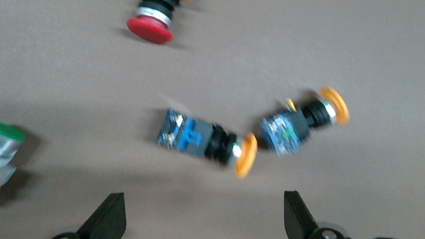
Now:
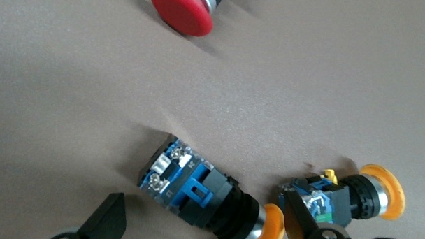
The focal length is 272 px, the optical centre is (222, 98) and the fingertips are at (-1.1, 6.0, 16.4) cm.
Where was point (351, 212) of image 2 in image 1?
[308, 125]
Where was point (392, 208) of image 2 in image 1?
[340, 115]
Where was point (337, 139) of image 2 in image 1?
[294, 79]
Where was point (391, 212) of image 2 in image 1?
[340, 118]
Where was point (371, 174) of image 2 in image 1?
[322, 95]
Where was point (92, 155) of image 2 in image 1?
[129, 136]
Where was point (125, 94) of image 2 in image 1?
[135, 93]
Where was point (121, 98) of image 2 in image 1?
[134, 96]
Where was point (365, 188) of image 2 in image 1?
[316, 106]
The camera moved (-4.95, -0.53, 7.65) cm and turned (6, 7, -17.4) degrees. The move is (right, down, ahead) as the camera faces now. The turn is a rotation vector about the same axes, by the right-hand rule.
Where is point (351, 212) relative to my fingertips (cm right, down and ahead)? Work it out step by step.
Match in image 1: (308, 125)
Lens distortion: small
With the camera's turn undone = (308, 125) rotated by (-6, -7, 17.4) degrees = (258, 172)
Disparity in x = 258 − 351 = -93 px
Pixels from centre = 258 − 222 = 36 px
Depth = (focal length × move right − pixels from centre × move ahead) ÷ disparity = (272 × (-4.95) − 36 × 7.65) ÷ (-93) = (-1346.4 − 275.4) ÷ (-93) = -1621.8 ÷ (-93) = 17.4 cm
Right of the camera ≈ 8.4 cm
Down from the camera ≈ 7.4 cm
Offset = (right, down, depth) − fingertips = (8.4, 7.4, 17.4) − (-1.1, 6.0, 16.4) = (9.5, 1.4, 1.0) cm
Would the fingertips close on that exact spot? no
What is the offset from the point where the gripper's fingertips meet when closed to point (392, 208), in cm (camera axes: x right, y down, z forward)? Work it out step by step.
Match in image 1: (340, 115)
Lens distortion: small
With the camera's turn undone = (340, 115) rotated by (-6, -7, 17.4) degrees = (290, 171)
Disparity in x = 290 − 392 = -102 px
Pixels from centre = 290 − 222 = 68 px
Depth = (focal length × move right − pixels from centre × move ahead) ÷ disparity = (272 × (-4.95) − 68 × 7.65) ÷ (-102) = (-1346.4 − 520.2) ÷ (-102) = -1866.6 ÷ (-102) = 18.3 cm
Right of the camera ≈ 11.6 cm
Down from the camera ≈ 7.5 cm
Offset = (right, down, depth) − fingertips = (11.6, 7.5, 18.3) − (-1.1, 6.0, 16.4) = (12.7, 1.5, 1.9) cm
Would the fingertips close on that exact spot? no
